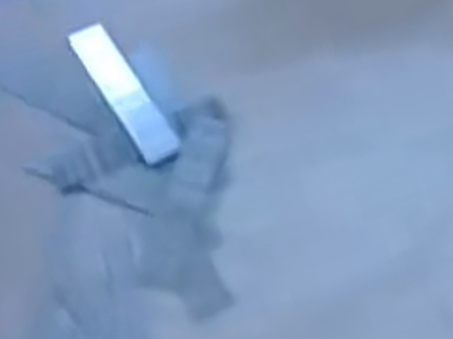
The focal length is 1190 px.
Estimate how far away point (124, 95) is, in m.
0.73
